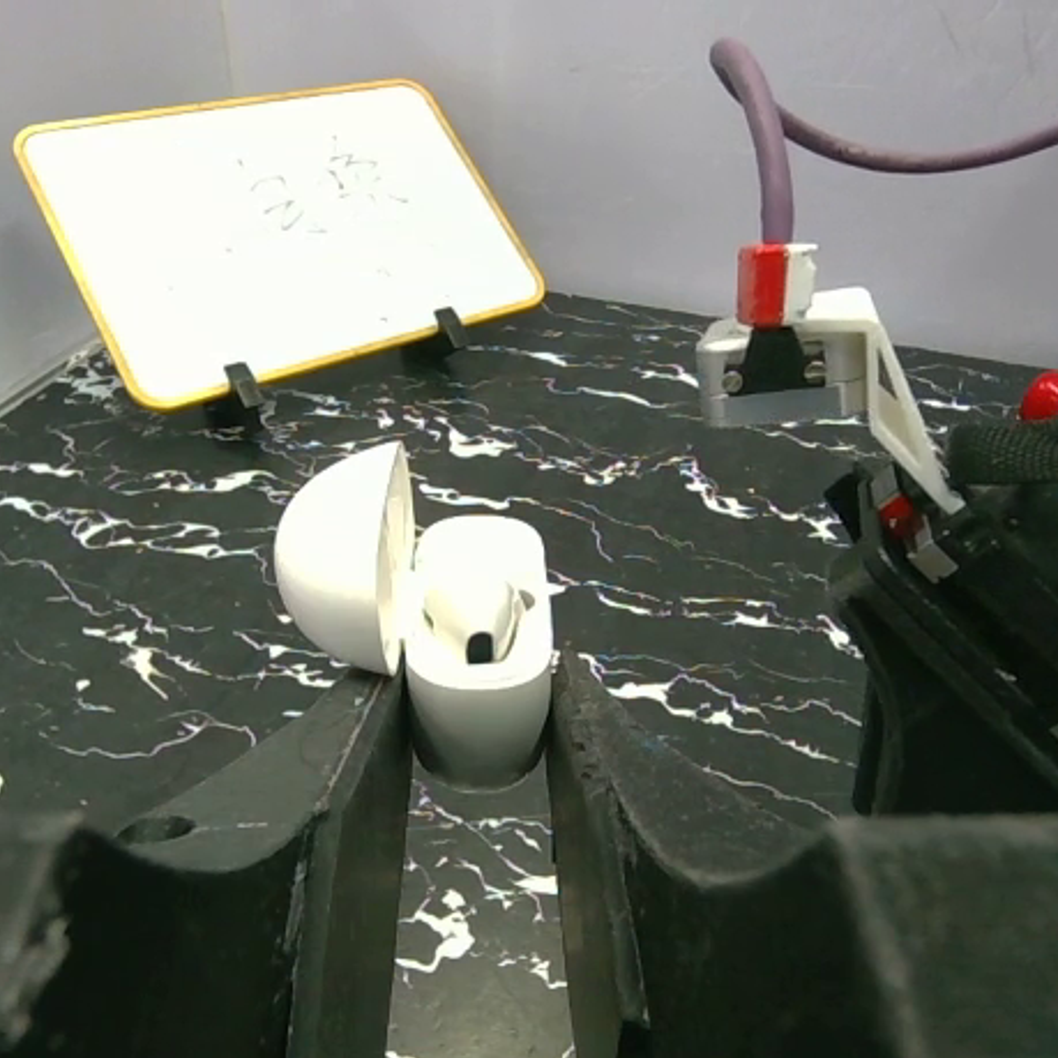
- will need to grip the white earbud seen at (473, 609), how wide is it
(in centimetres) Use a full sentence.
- The span of the white earbud seen at (473, 609) from edge to edge is 1.4 centimetres.
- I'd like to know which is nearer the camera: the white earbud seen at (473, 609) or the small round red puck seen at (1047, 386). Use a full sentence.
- The white earbud seen at (473, 609) and the small round red puck seen at (1047, 386) differ in depth, and the closer of them is the white earbud.
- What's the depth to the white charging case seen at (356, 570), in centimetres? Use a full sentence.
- From where the picture was taken, the white charging case seen at (356, 570) is about 11.7 centimetres away.
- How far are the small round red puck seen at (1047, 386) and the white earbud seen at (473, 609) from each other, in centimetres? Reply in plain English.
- Straight-line distance, the small round red puck seen at (1047, 386) to the white earbud seen at (473, 609): 54.5 centimetres.
